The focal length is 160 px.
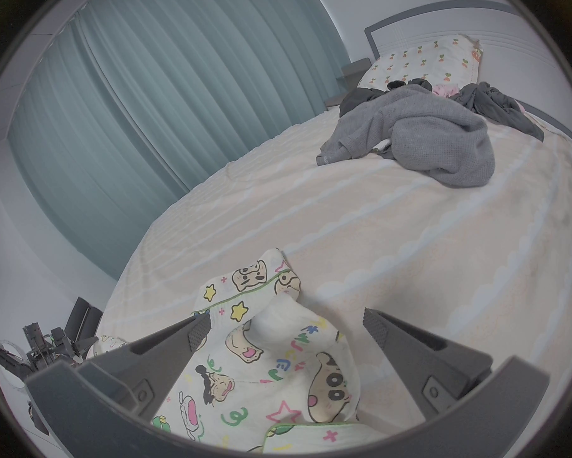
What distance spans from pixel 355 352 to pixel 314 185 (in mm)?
251

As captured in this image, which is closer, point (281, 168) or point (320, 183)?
point (320, 183)

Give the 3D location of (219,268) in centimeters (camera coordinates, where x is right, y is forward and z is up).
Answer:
(-10.7, 24.8, -6.3)

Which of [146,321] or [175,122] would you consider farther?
[175,122]

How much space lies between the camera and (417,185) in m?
0.178

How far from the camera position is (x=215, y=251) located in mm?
292

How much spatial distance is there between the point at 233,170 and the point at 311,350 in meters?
0.769

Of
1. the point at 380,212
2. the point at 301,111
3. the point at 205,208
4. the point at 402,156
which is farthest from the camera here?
the point at 301,111

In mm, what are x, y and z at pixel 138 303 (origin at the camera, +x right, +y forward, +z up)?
(-383, 306, -190)

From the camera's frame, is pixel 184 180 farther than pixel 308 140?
Yes

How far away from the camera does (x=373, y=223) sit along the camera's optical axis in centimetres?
17.4

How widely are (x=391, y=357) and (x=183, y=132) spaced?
1408mm

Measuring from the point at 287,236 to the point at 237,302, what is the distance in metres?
0.108

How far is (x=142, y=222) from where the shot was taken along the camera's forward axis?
121.3 cm

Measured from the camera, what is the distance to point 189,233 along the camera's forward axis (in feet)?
1.422

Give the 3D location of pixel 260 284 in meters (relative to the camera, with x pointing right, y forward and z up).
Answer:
(-0.028, 0.175, -0.061)

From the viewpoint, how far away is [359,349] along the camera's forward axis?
0.321 feet

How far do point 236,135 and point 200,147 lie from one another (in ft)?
0.917

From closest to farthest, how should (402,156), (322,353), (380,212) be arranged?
(322,353) → (380,212) → (402,156)

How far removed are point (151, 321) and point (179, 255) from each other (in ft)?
0.577

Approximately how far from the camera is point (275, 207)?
29.9cm

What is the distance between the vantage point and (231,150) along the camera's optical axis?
1120 millimetres

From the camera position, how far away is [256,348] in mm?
103
